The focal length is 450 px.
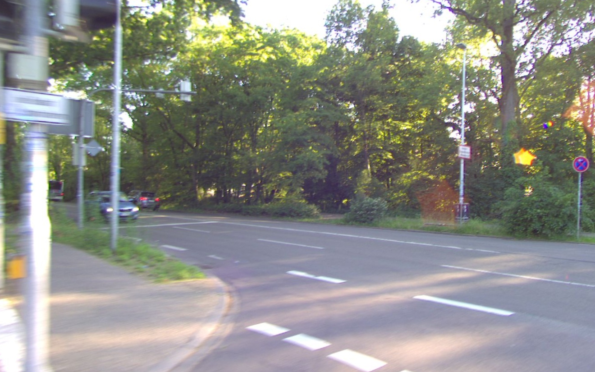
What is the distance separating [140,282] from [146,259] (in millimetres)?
2377

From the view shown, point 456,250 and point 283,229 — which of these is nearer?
point 456,250

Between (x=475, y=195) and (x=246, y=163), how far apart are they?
15.5 meters

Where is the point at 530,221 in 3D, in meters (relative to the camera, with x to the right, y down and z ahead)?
(9.73, 1.42, 18.53)

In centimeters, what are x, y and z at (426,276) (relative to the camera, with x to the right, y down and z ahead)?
(243, 164, 833)

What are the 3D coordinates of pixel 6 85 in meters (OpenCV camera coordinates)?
(-2.14, -0.71, 3.35)

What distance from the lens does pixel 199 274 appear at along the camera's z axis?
8.09 metres

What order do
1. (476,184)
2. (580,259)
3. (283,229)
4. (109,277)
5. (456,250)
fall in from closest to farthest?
(109,277), (580,259), (456,250), (283,229), (476,184)

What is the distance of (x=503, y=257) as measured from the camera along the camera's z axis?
1073 centimetres

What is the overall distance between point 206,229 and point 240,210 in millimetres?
15103

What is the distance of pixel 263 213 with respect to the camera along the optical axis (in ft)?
102

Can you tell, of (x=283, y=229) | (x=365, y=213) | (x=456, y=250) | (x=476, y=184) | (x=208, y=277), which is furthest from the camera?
(x=476, y=184)

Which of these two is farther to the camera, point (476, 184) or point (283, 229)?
point (476, 184)

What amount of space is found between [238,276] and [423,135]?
90.9 ft

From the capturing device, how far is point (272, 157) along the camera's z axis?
2929 cm

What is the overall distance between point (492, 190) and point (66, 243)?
23651 mm

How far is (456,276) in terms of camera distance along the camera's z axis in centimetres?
829

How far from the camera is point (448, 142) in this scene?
29.4 m

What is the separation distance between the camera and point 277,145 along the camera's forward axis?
29.4 m

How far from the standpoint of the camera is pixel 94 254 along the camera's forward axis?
32.9 feet

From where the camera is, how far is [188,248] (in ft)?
41.5

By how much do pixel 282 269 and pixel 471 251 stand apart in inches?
222

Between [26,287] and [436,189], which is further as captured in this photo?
[436,189]
